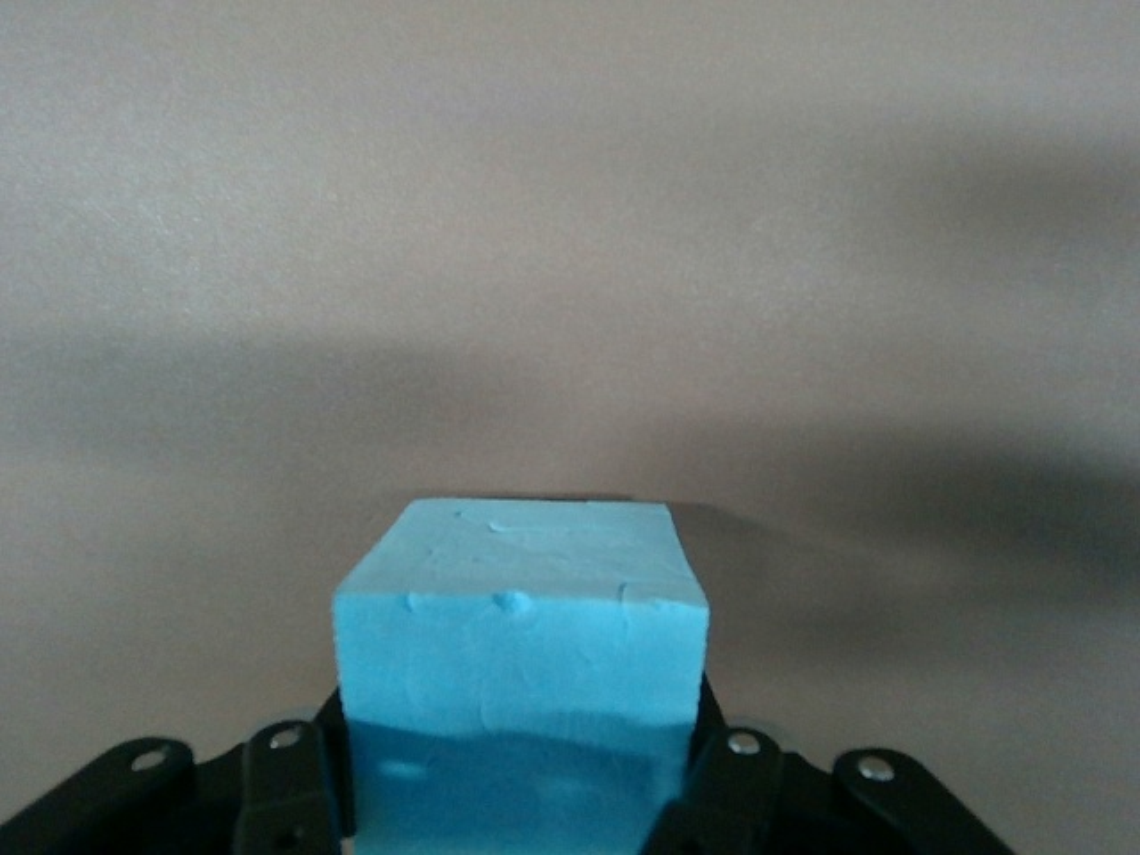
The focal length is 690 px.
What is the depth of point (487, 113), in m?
0.170
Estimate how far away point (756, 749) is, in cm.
11.2
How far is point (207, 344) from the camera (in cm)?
17.8
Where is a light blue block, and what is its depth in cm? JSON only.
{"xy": [521, 640], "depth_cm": 11.2}
